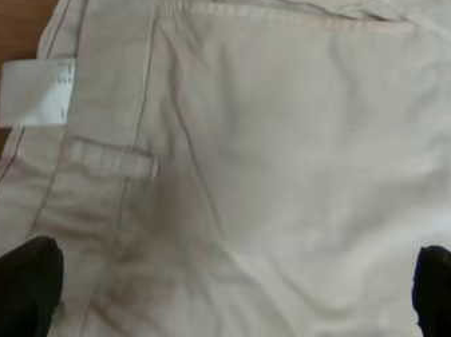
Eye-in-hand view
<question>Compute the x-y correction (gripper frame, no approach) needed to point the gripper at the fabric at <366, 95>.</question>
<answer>8.1 cm to the right; 4.4 cm down</answer>
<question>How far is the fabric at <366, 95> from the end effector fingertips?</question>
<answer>Around 20.8 cm</answer>
